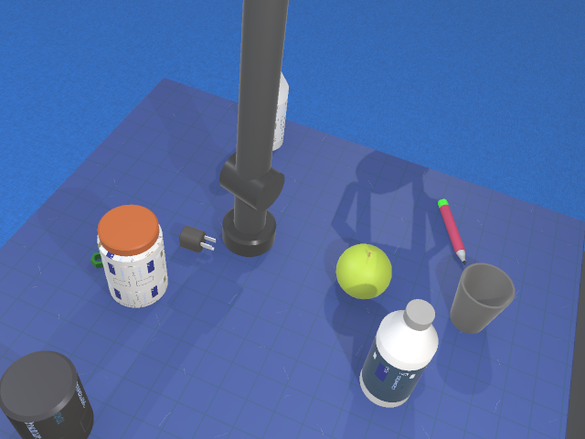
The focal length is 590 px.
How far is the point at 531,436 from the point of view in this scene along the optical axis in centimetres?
70.2

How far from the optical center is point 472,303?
2.387ft

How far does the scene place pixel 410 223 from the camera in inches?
35.52

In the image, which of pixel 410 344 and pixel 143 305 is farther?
pixel 143 305

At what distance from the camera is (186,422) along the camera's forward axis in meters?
0.675

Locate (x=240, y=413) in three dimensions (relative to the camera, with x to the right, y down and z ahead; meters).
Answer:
(-0.060, 0.226, 0.687)

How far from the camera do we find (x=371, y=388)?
27.33 inches

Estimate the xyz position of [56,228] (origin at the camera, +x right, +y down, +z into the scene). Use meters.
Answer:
(-0.334, 0.012, 0.834)

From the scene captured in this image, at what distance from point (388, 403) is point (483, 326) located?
0.171 meters

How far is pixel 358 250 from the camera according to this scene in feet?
2.542

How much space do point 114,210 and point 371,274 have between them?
328 mm

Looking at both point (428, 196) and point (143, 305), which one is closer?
point (143, 305)

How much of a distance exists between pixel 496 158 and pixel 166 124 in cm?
160.0

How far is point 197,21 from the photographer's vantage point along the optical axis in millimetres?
2654

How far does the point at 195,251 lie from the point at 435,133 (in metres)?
1.685

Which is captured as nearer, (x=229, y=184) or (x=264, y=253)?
(x=229, y=184)

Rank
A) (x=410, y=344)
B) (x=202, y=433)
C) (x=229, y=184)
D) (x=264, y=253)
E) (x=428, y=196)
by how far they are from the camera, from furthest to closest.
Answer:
(x=428, y=196)
(x=264, y=253)
(x=229, y=184)
(x=202, y=433)
(x=410, y=344)

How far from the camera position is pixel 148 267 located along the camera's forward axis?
0.704 metres

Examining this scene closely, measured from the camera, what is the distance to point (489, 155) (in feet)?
7.406

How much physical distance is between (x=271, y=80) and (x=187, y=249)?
0.991 ft

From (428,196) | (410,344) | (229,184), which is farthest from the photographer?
(428,196)

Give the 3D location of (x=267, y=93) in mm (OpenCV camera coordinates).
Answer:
(-27, -136, 636)

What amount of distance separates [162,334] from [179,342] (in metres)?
0.025
